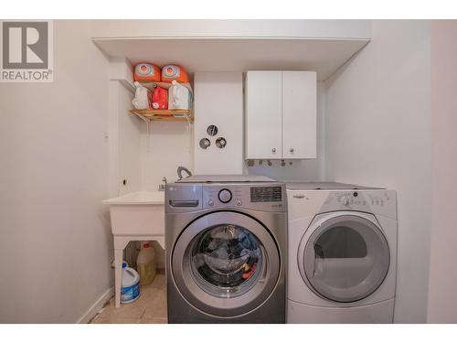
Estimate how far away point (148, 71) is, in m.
1.518
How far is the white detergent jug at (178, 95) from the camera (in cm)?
153.1
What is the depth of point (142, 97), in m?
1.509
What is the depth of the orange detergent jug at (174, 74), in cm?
154.1
